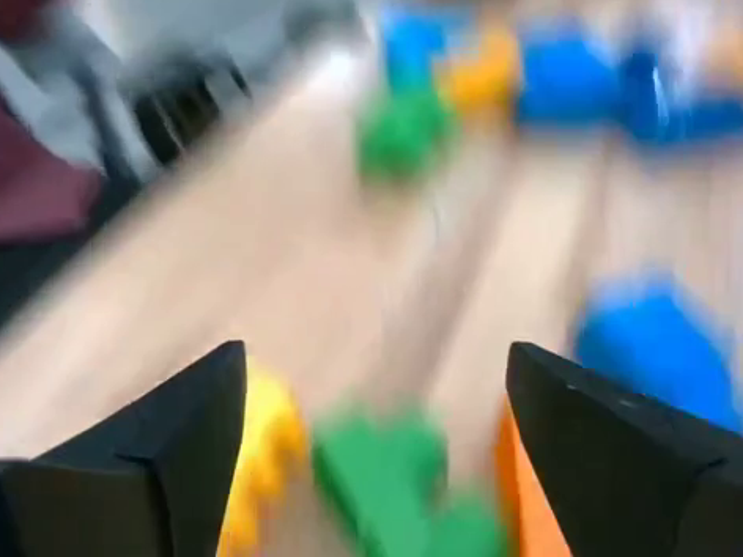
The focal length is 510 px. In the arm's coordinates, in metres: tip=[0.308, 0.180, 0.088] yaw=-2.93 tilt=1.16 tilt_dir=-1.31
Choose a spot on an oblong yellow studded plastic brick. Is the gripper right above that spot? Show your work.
Oblong yellow studded plastic brick: pixel (479, 76)
Going straight down, the gripper lands at: (392, 483)
Error right in the picture ~ 0.073 m
Error up in the picture ~ 0.245 m
Picture right, in the arm's axes = (cos(yaw), sin(yaw)) = (cos(-2.93), sin(-2.93)) = (-0.978, -0.210)
Picture up, in the arm's axes = (-sin(yaw), cos(yaw)) = (0.210, -0.978)
Move = error right * picture right + error up * picture up = 0.073 * (-0.978, -0.210) + 0.245 * (0.210, -0.978) = (-0.020, -0.255) m
Target = tip + move = (0.308, 0.180) + (-0.020, -0.255) = (0.288, -0.075) m
Length of the move = sqrt((-0.020)**2 + (-0.255)**2) = 0.256 m
Lined up (within 0.02 m)? 0.256 >= 0.02, so no
